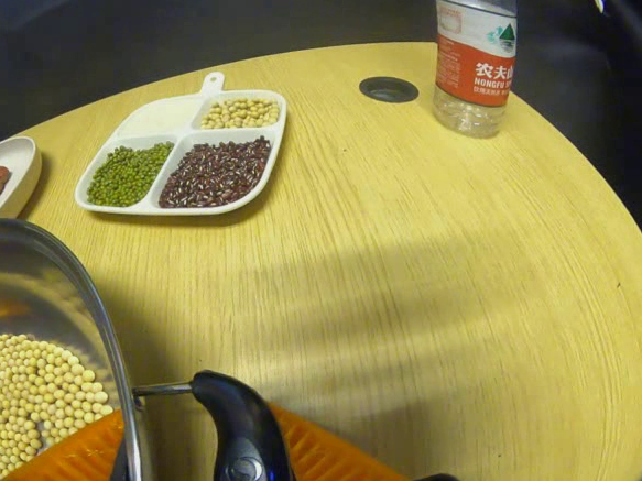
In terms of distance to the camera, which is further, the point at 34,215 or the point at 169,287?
the point at 34,215

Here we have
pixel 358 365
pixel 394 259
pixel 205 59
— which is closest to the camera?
pixel 358 365

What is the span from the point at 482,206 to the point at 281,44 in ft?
1.106

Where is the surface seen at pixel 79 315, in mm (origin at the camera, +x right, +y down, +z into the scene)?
(-122, 44, 147)

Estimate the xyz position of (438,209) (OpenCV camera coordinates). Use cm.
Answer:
(7.4, -2.2, 21.1)

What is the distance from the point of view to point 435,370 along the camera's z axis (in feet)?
0.489

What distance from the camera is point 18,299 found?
150 mm

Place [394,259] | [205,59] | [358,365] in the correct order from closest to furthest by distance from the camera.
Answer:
[358,365] → [394,259] → [205,59]

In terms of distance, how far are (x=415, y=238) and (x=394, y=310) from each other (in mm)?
51

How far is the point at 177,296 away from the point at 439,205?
0.168 metres

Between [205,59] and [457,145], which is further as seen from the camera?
[205,59]

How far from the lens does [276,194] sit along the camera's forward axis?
224mm

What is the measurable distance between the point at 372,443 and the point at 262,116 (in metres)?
0.265

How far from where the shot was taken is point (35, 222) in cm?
23.1

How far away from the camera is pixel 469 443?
12.5 centimetres

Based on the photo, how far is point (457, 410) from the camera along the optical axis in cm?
13.6

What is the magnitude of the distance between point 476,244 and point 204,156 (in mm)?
193

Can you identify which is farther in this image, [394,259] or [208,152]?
[208,152]

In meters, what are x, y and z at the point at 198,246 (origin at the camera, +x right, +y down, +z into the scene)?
(-0.073, 0.003, 0.201)

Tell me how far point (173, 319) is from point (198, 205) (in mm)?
80

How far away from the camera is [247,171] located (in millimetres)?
222

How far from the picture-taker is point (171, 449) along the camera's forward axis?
0.124 m

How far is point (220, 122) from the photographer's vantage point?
0.872ft
